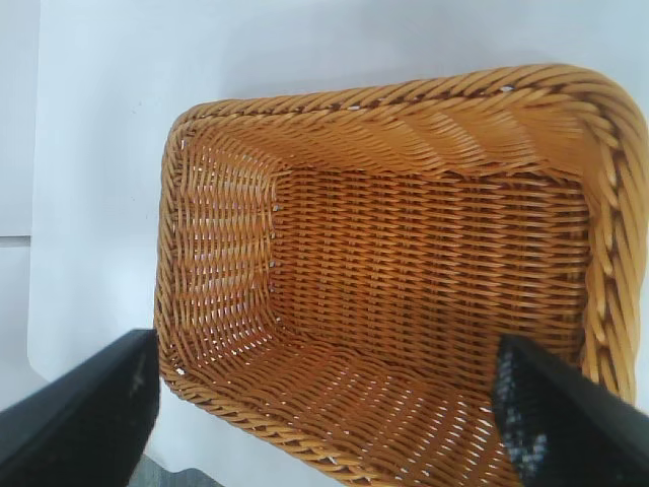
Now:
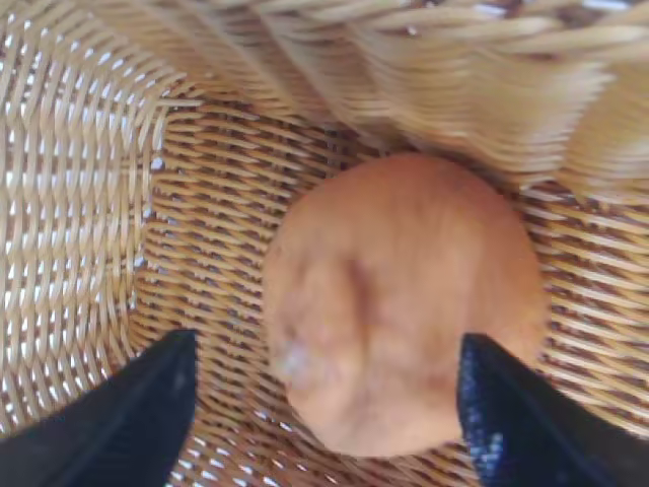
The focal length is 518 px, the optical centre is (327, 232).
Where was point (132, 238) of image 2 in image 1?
[266, 251]
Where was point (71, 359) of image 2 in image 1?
[242, 321]
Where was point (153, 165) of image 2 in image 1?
[273, 209]
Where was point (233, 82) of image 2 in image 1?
[300, 157]
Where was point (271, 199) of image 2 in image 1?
[329, 213]
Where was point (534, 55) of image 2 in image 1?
[369, 118]
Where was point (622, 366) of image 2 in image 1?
[508, 261]
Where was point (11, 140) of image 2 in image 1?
[207, 203]
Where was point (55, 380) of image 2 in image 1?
[235, 329]
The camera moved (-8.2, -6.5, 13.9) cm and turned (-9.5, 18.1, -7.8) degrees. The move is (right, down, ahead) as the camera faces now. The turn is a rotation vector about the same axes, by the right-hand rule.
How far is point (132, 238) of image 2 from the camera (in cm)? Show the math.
In image 1: (266, 251)
Lens distortion: small
With the camera's turn undone = (266, 251) rotated by (9.5, -18.1, 7.8) degrees = (90, 140)
Shift in y = 140 − 238 = -98 px
Pixels from centre = 140 − 232 = -92 px
Depth = (focal length × move down − pixels from centre × move ahead) ÷ shift = (518 × (-6.5) − (-92) × 13.9) ÷ (-98) = (-3367 − (-1278.8)) ÷ (-98) = -2088.2 ÷ (-98) = 21.3 cm
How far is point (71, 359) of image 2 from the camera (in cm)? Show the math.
In image 1: (242, 321)
Lens distortion: small
With the camera's turn undone = (242, 321) rotated by (9.5, -18.1, 7.8) degrees = (54, 213)
Shift in y = 213 − 359 = -146 px
Pixels from centre = 213 − 232 = -19 px
Depth = (focal length × move down − pixels from centre × move ahead) ÷ shift = (518 × (-6.5) − (-19) × 13.9) ÷ (-146) = (-3367 − (-264.1)) ÷ (-146) = -3102.9 ÷ (-146) = 21.3 cm
